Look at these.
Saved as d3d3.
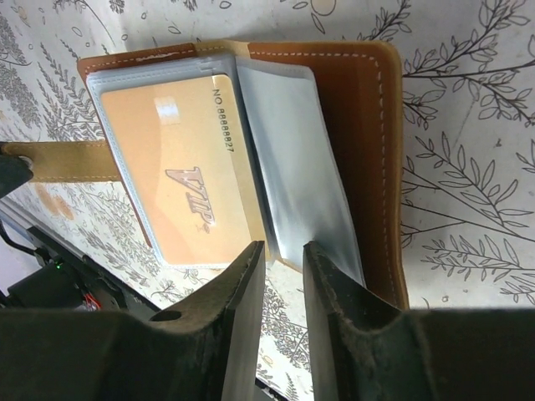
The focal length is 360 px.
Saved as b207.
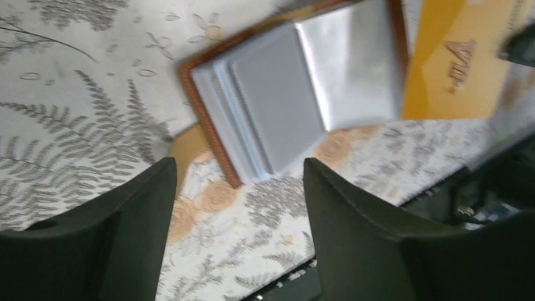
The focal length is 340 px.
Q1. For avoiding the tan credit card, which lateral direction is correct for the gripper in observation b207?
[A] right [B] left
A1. [B]

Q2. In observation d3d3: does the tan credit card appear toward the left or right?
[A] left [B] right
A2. [A]

